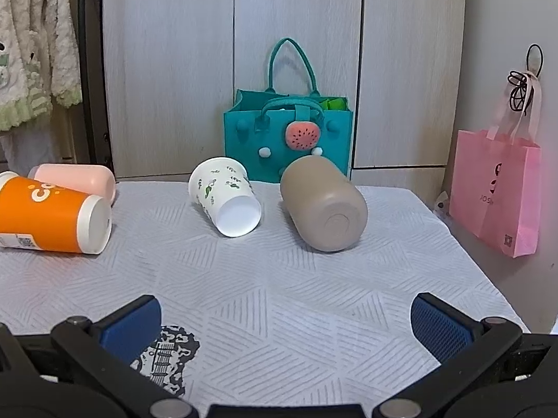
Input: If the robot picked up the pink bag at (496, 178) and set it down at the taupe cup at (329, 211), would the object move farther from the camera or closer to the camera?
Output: closer
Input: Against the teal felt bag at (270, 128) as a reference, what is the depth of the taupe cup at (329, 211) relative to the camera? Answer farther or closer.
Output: closer
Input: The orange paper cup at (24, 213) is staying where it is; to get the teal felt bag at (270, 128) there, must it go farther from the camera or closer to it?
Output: closer
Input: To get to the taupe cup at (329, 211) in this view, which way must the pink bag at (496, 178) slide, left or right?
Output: left
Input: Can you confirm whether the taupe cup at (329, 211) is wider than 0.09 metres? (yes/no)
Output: no
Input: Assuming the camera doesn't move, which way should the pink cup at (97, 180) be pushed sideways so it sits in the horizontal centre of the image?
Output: right
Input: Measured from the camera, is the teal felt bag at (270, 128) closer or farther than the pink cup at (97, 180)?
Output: farther
